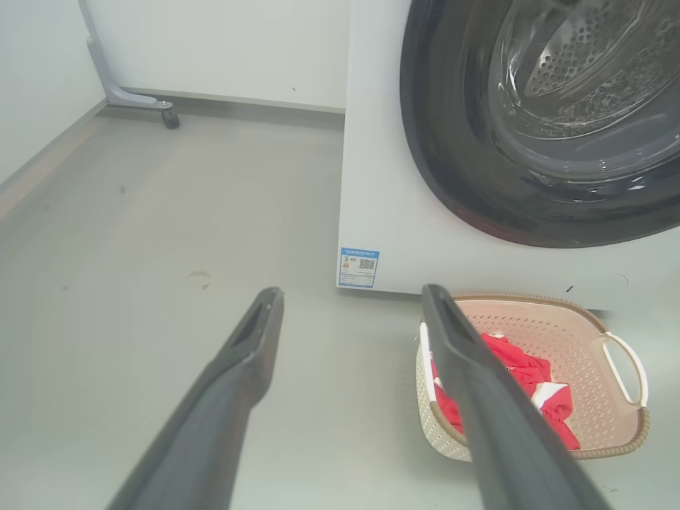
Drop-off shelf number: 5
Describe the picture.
A gripper's two grey fingers point towards a front-loading washing machine and a basket of red and white cloth on a pale floor.
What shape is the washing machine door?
The washing machine door is round.
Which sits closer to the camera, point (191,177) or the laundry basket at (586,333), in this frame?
The laundry basket at (586,333)
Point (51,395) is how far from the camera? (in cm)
55.7 cm
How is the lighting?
The scene is brightly lit, with a slightly washed-out look.
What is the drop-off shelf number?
Shelf 5
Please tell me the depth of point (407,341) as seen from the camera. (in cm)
64.1 cm
